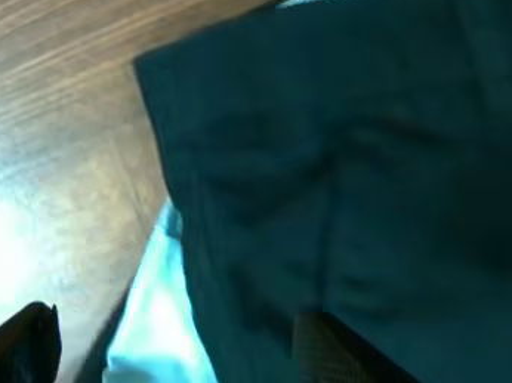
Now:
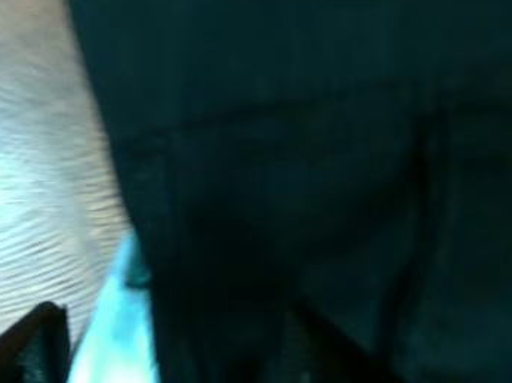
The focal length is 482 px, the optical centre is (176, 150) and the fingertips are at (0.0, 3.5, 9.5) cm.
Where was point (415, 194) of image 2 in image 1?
[326, 173]
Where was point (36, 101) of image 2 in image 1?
[112, 124]
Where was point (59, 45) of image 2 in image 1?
[129, 91]
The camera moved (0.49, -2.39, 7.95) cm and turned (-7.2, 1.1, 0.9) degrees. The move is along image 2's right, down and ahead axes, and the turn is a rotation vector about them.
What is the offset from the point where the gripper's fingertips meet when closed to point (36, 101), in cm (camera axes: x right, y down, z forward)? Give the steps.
Same point in image 1: (112, 124)
Lens distortion: small
Without the rotation = (112, 124) rotated by (7.2, -1.1, -0.9) degrees = (101, 63)
Parallax in x = 101 − 36 = 65 px
Pixels from centre = 101 − 176 = -75 px
Depth = (focal length × move right − pixels from centre × move ahead) ÷ parallax = (482 × 0.49 − (-75) × 7.95) ÷ 65 = (236.18 − (-596.25)) ÷ 65 = 832.43 ÷ 65 = 12.8 cm
Right of the camera = (x − centre x) × depth ÷ focal length = (36 − 176) × 12.8 ÷ 482 = -3.7 cm
Down from the camera = (y − centre y) × depth ÷ focal length = (101 − 150) × 12.8 ÷ 482 = -1.3 cm
From the fingertips = (right, down, depth) − fingertips = (-3.7, -1.3, 12.8) − (0.0, 3.5, 9.5) = (-3.7, -4.8, 3.3) cm
If I closed now, would that point be between the fingertips? no
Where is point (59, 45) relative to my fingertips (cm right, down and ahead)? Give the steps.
Same point in image 1: (129, 91)
Lens distortion: small
Without the rotation = (129, 91) rotated by (7.2, -1.1, -0.9) degrees = (117, 29)
Parallax in x = 117 − 59 = 58 px
Pixels from centre = 117 − 176 = -59 px
Depth = (focal length × move right − pixels from centre × move ahead) ÷ parallax = (482 × 0.49 − (-59) × 7.95) ÷ 58 = (236.18 − (-469.05)) ÷ 58 = 705.23 ÷ 58 = 12.2 cm
Right of the camera = (x − centre x) × depth ÷ focal length = (59 − 176) × 12.2 ÷ 482 = -3.0 cm
Down from the camera = (y − centre y) × depth ÷ focal length = (45 − 150) × 12.2 ÷ 482 = -2.7 cm
From the fingertips = (right, down, depth) − fingertips = (-3.0, -2.7, 12.2) − (0.0, 3.5, 9.5) = (-3.0, -6.2, 2.7) cm
If I closed now, would that point be between the fingertips? no
